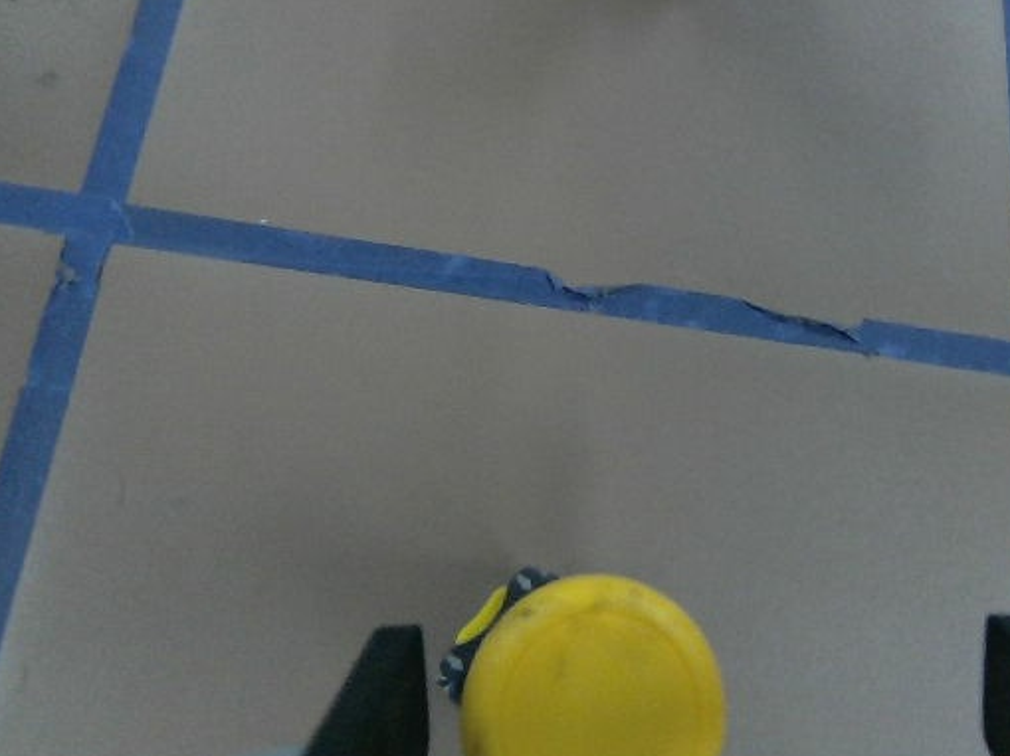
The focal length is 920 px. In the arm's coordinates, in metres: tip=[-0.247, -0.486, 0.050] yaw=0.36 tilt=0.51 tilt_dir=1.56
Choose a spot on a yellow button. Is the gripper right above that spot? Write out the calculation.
Yellow button: at (593, 681)
Going straight down, the gripper lands at: (691, 642)
Error right in the image ~ -0.018 m
Error up in the image ~ -0.006 m
Image right, in the arm's axes = (cos(yaw), sin(yaw)) = (cos(0.36), sin(0.36)) = (0.936, 0.352)
Image up, in the arm's axes = (-sin(yaw), cos(yaw)) = (-0.352, 0.936)
Move = error right * image right + error up * image up = -0.018 * (0.936, 0.352) + (-0.006) * (-0.352, 0.936) = (-0.015, -0.012) m
Goal = tip + move = (-0.247, -0.486) + (-0.015, -0.012) = (-0.262, -0.498) m
Length of the move = sqrt((-0.015)**2 + (-0.012)**2) = 0.019 m
Lined up (within 0.02 m)? 0.019 < 0.02, so yes
